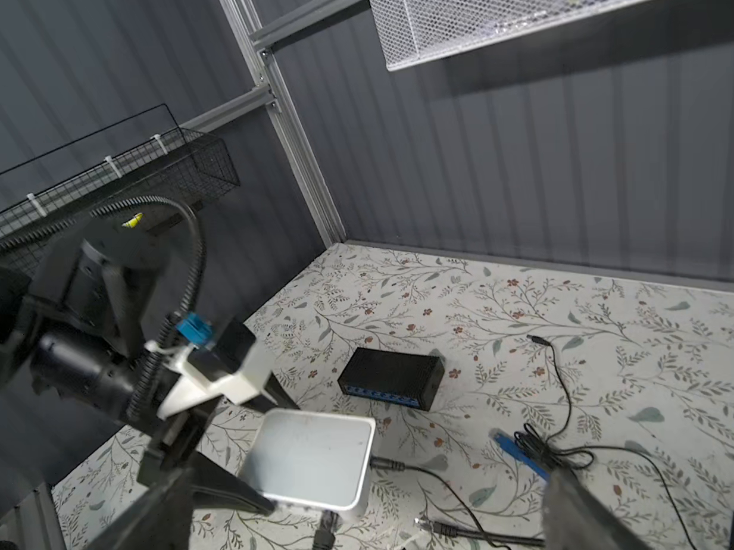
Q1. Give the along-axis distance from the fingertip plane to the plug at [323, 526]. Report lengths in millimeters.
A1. roughly 119 millimetres

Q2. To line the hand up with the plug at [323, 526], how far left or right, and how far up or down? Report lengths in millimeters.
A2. 30 millimetres left, 205 millimetres down

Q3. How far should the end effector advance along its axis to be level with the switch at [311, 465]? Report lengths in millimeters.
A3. roughly 156 millimetres

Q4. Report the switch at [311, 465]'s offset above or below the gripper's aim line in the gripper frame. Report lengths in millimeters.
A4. 192 millimetres down

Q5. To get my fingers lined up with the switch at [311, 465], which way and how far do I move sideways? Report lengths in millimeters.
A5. 42 millimetres left

